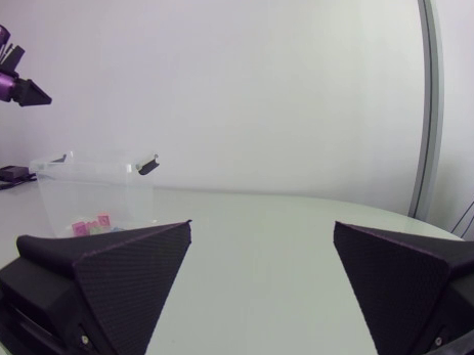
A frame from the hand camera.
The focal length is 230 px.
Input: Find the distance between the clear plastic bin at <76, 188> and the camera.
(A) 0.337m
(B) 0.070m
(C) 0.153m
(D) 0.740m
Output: (A) 0.337m
